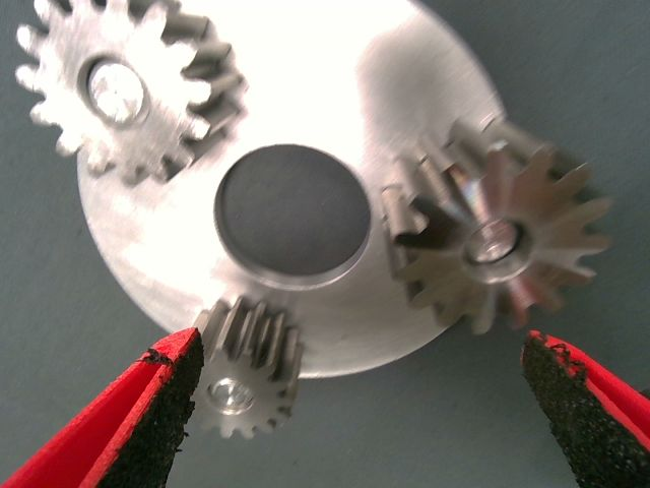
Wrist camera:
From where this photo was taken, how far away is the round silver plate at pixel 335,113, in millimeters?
approximately 110 mm
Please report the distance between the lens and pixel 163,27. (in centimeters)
approximately 7.9 cm
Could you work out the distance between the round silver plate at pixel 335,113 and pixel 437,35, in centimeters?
approximately 3.3 cm
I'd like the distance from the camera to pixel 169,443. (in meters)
approximately 0.078 m
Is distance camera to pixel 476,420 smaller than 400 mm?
yep
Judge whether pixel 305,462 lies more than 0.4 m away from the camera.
nope
